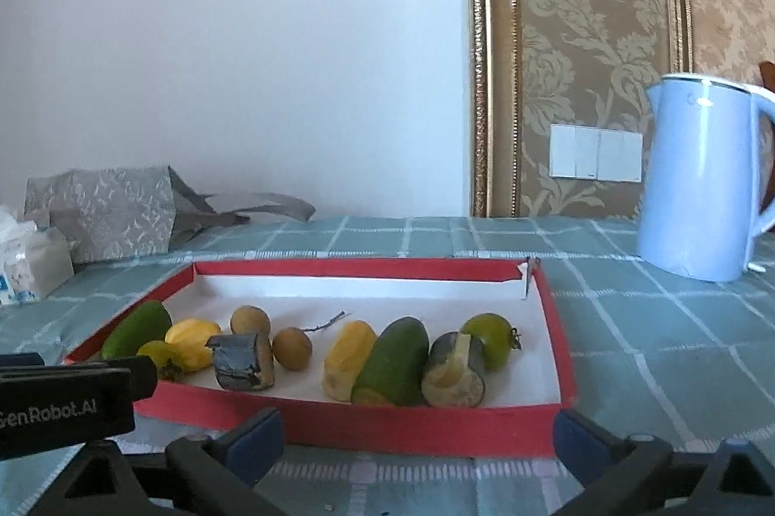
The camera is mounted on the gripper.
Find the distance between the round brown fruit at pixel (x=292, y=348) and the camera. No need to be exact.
about 0.27 m
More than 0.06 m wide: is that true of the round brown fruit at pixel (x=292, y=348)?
no
